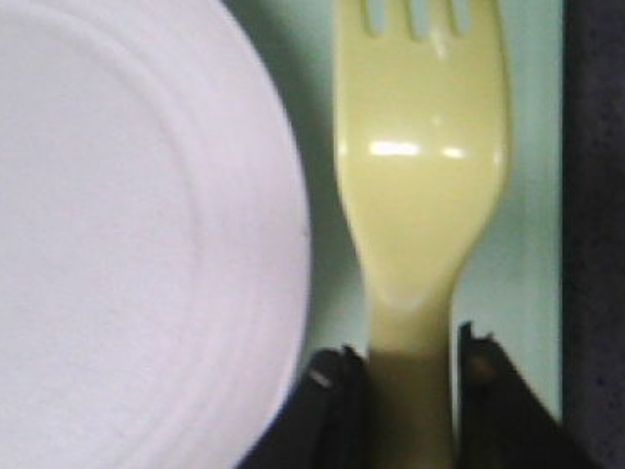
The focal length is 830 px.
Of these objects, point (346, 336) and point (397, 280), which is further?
point (346, 336)

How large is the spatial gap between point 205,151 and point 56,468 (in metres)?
0.10

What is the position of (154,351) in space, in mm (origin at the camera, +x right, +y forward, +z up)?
(-46, 258, -35)

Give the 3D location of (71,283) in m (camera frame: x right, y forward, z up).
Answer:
(-0.071, 0.260, -0.014)

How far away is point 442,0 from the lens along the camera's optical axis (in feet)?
0.38

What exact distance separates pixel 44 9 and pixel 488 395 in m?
0.21

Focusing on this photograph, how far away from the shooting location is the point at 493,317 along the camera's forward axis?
0.798 feet

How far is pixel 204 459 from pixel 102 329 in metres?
0.05

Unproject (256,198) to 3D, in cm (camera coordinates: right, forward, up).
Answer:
(-1.6, 24.8, 1.1)

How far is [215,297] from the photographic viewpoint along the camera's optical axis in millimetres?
255

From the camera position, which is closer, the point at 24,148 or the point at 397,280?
the point at 397,280

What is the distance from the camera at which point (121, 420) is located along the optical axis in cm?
25.9

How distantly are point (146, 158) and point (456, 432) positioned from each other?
0.17 meters

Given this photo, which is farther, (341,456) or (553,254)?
(553,254)

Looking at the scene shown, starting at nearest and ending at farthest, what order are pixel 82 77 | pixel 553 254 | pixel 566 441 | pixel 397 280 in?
pixel 566 441
pixel 397 280
pixel 553 254
pixel 82 77

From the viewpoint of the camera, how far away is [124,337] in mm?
259

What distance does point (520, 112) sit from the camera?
0.788 ft

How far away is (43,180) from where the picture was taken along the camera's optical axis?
0.26 metres

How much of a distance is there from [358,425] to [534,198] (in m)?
0.16

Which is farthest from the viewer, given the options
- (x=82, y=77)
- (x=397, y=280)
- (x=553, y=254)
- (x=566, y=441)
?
(x=82, y=77)

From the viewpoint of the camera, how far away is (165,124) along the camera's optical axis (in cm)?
25.6

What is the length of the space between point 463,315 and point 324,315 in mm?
41

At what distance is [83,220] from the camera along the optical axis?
260 millimetres
